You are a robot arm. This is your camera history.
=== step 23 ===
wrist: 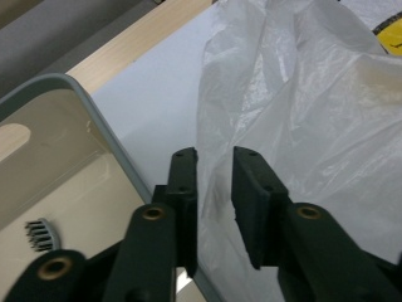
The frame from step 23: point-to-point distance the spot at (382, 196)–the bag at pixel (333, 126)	5.8 centimeters
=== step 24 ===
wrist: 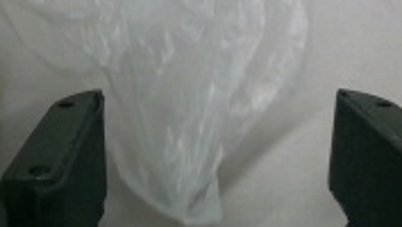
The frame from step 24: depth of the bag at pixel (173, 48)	12.1 centimeters
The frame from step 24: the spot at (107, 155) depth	10.7 centimeters
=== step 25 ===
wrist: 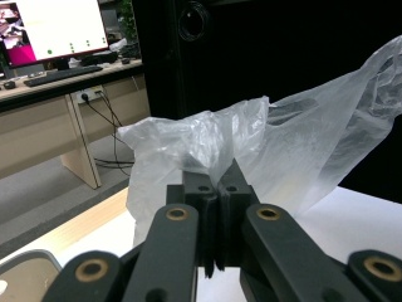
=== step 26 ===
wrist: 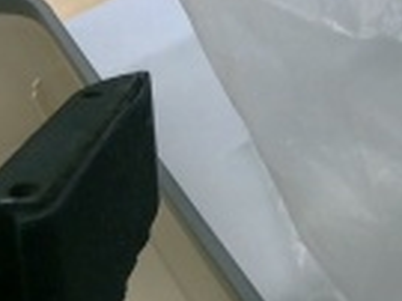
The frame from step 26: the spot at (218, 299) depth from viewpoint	19.8 centimeters
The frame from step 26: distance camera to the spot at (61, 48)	25.5 centimeters
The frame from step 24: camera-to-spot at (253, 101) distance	13.3 centimeters
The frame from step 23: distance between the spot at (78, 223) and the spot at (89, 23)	184.6 centimeters
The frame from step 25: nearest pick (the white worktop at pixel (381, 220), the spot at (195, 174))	the spot at (195, 174)
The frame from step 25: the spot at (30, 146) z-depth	150.0 centimeters
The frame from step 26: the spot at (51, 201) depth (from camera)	7.4 centimeters
